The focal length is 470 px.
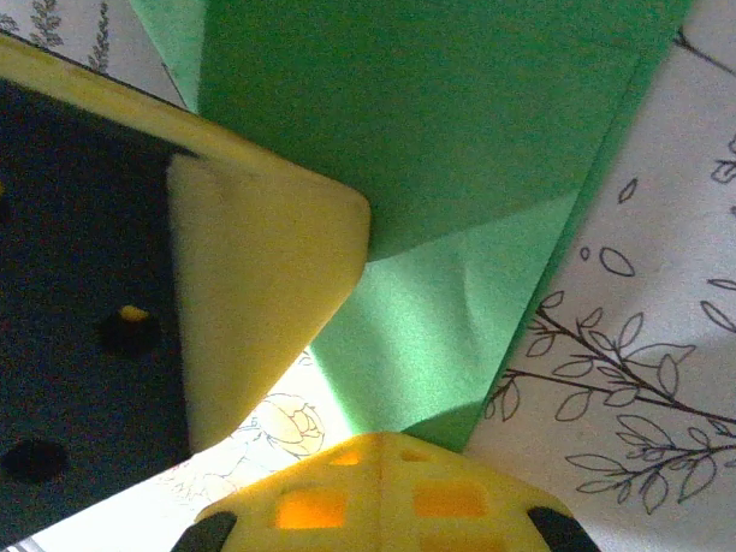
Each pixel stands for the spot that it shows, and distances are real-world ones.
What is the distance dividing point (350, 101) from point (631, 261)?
0.05 meters

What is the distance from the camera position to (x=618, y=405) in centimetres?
6.9

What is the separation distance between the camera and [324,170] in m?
0.08

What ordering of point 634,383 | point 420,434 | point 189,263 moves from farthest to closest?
point 420,434, point 634,383, point 189,263

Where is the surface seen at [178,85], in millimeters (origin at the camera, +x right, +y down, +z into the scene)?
(-37, -37, 91)

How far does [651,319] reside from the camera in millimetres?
63

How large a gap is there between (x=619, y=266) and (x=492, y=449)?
0.127 ft

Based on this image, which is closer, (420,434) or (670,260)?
(670,260)

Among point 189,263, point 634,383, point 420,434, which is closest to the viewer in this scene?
point 189,263

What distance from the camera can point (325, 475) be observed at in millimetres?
73

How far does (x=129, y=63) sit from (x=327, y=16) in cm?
5.0

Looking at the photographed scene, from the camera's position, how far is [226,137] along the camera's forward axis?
0.210 ft

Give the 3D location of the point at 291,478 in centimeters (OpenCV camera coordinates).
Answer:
(-1.2, 3.1, 7.2)

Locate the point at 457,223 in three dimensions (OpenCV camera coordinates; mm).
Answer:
(14, -8, 72)

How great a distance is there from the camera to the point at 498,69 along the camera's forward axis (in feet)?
0.21

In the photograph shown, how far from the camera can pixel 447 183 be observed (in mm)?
71

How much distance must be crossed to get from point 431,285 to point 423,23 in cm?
3.9

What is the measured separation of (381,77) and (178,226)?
4.2 centimetres

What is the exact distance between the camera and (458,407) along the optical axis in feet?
0.27

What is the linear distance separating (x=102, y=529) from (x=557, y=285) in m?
0.19

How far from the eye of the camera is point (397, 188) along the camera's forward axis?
0.07 m

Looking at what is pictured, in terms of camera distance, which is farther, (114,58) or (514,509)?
(114,58)

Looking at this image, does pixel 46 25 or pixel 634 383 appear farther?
pixel 46 25
